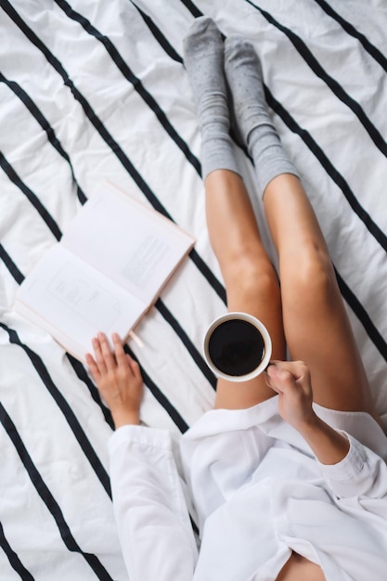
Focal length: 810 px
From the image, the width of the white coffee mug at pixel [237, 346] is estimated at 0.09 meters.
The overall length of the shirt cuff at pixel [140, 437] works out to 0.10 meters.
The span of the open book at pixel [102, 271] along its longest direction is 0.29 meters.
